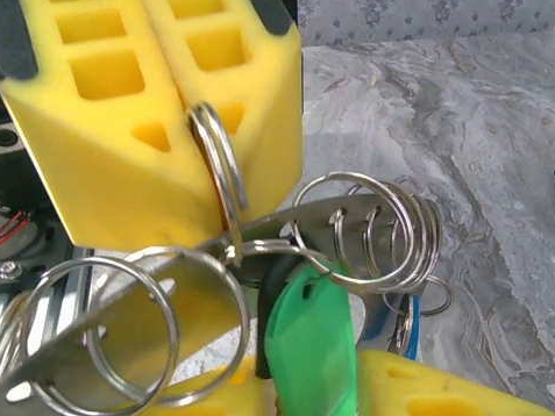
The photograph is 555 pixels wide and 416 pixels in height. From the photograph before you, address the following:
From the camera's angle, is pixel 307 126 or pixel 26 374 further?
pixel 307 126

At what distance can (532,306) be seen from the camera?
0.318 m

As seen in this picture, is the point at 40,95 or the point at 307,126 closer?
the point at 40,95

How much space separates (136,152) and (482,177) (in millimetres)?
419

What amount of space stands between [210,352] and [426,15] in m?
0.614

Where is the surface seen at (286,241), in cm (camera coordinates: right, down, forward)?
(0.2, 0.5, 7.3)

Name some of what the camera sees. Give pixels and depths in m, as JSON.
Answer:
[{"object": "green key", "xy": [311, 370], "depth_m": 0.086}]

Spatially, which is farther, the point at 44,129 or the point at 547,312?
the point at 547,312

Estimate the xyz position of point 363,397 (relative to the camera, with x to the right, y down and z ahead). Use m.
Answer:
(0.015, 0.034, 0.080)

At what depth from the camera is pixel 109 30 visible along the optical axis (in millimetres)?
82

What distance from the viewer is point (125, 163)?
2.65 inches

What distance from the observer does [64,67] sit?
7.3cm

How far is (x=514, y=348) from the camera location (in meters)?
0.295

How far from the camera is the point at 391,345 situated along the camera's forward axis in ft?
0.344

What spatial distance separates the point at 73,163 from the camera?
0.236 feet

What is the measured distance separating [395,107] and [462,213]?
7.02 inches

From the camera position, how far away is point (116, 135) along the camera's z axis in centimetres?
6.8

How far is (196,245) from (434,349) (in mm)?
270
